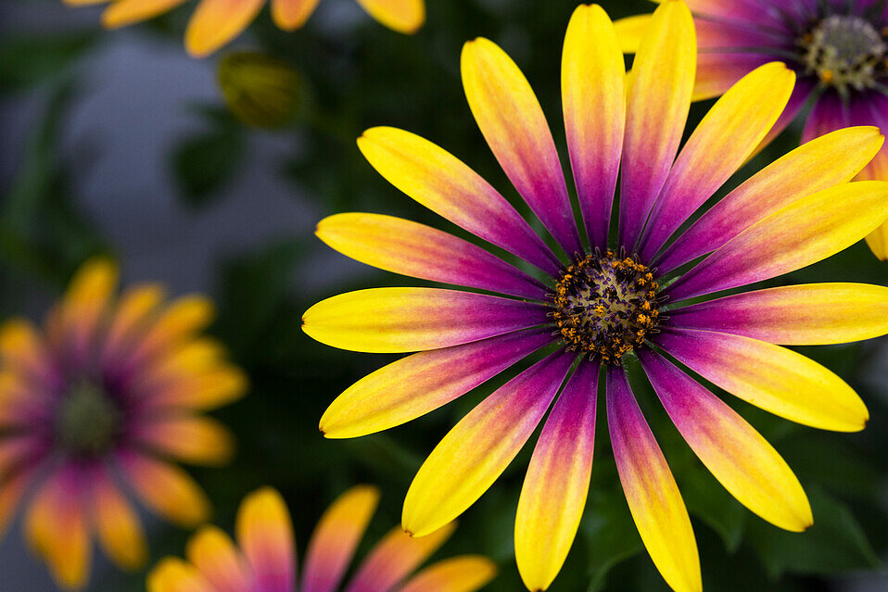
The flower bud is at a depth of 0.170 m.
The actual distance between the flower bud at pixel (260, 89) and the overlapping petal at pixel (804, 312) is close to 0.079 m.
A string stretched from the yellow petal at pixel (416, 319) to the flower center disc at pixel (605, 305) would measure 0.024 m.
Pixel (668, 151) lies at roughly 0.136 m from the camera.
Straight-line distance, pixel (228, 19) to pixel (668, 151): 0.058 m.
